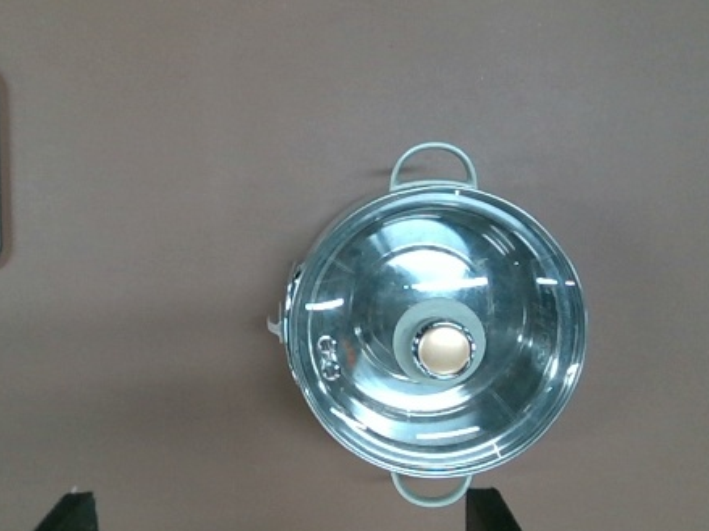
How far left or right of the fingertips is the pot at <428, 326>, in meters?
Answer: Roughly 0.092 meters right for the pot at <428, 326>.
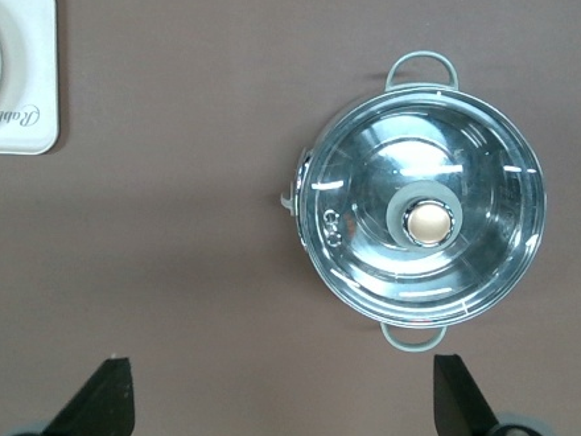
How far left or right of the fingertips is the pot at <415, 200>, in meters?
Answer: Roughly 0.103 meters right for the pot at <415, 200>.
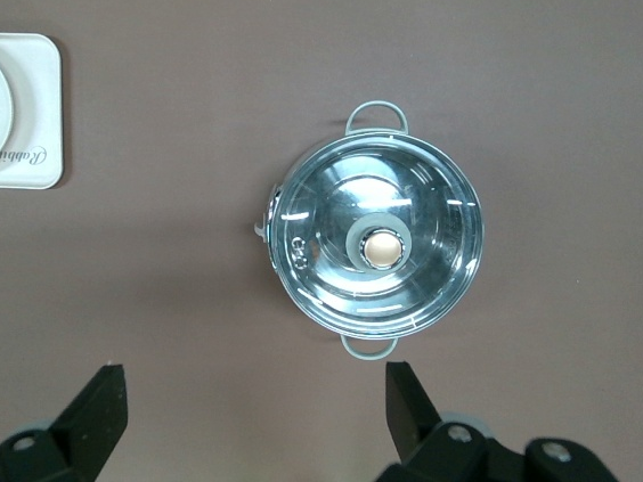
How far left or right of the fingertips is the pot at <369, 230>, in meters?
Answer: Roughly 0.103 meters right for the pot at <369, 230>.
